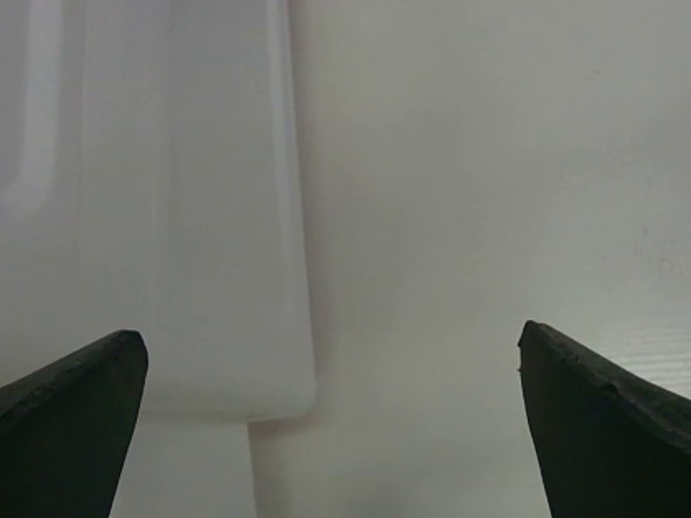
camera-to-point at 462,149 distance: 489 millimeters
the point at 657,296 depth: 422 millimeters
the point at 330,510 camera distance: 445 millimeters
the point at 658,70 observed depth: 460 millimeters
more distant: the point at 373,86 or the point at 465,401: The point at 373,86
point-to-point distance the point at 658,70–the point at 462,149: 149 millimeters
